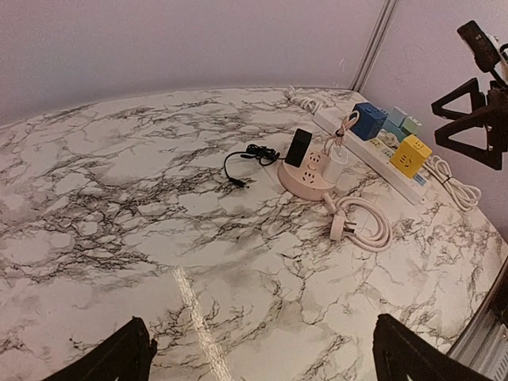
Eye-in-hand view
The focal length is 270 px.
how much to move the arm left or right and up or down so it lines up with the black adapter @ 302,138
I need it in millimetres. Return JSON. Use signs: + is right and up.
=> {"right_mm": 64, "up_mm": 1}
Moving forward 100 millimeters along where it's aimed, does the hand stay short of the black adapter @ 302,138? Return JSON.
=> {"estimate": true}
